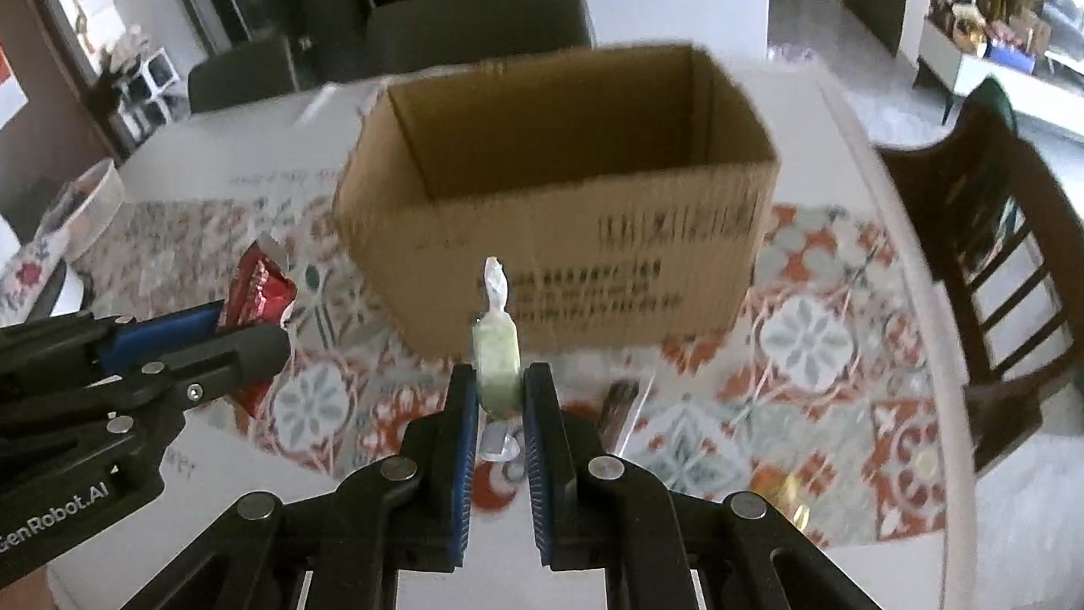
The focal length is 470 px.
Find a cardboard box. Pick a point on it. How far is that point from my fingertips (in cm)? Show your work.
Where the fingertips would meet: at (503, 380), depth ~ 12.9 cm
Cardboard box: at (634, 146), depth ~ 35.1 cm
Ahead = object depth - fingertip depth = 35.1 - 12.9 = 22.2 cm
Right of the fingertips ~ 10.4 cm
Down from the fingertips ~ -11.8 cm
Total distance = sqrt(ahead**2 + right**2 + down**2) = sqrt(22.2**2 + 10.4**2 + (-11.8)**2) = 27.2 cm
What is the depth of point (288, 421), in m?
0.325
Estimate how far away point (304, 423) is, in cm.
32.1
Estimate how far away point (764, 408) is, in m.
0.255
